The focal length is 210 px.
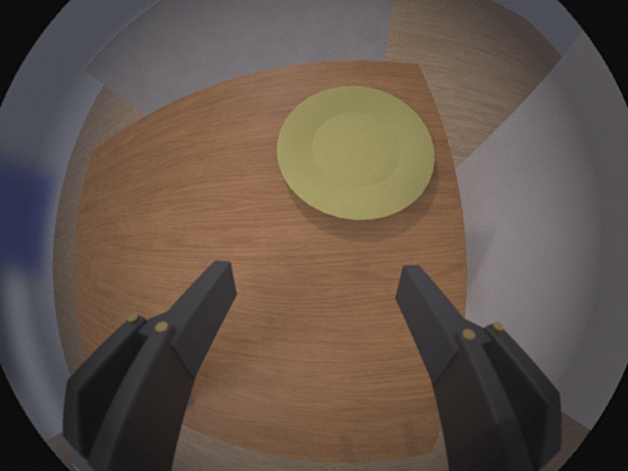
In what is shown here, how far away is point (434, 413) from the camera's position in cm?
21.2

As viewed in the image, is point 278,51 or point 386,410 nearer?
point 386,410

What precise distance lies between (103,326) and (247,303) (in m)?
0.498

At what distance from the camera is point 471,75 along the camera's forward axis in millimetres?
896

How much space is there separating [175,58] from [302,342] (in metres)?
0.913

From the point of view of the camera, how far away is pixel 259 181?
29.7cm

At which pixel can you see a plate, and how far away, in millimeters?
[355, 153], 277 millimeters

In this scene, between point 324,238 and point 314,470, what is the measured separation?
5.027 ft

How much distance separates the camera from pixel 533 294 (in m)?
0.328

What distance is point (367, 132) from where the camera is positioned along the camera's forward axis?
27.9 centimetres

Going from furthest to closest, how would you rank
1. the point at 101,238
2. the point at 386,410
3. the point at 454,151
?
the point at 454,151
the point at 101,238
the point at 386,410

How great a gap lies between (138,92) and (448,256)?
1.156 metres

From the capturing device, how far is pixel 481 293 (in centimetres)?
59.5

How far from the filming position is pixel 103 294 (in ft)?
1.087

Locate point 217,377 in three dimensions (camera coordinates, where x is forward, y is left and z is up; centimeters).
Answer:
(26.8, 16.0, -23.4)

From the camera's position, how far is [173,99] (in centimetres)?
63.7

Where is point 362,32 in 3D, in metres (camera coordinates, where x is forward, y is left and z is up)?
(0.423, -0.150, 0.625)

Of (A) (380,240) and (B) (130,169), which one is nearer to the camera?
(A) (380,240)
